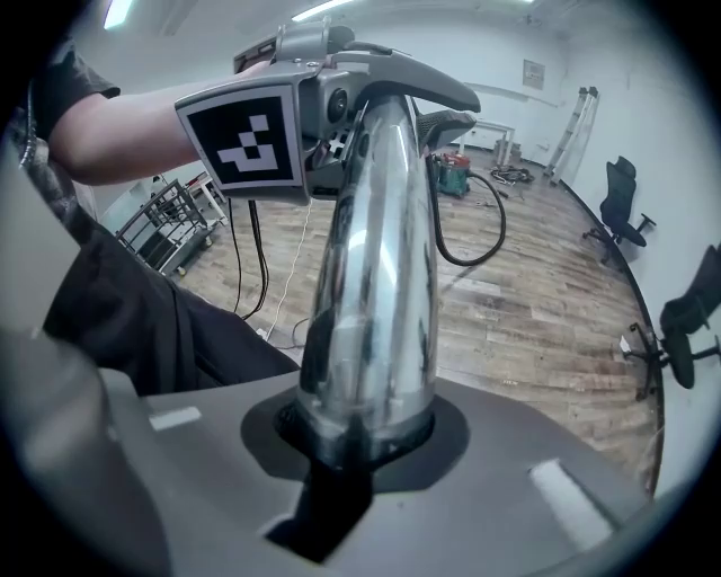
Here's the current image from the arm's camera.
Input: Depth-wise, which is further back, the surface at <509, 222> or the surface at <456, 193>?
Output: the surface at <456, 193>
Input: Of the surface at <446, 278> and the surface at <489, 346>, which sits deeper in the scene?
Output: the surface at <446, 278>
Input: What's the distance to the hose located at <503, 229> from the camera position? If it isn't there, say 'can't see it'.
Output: roughly 48.6in
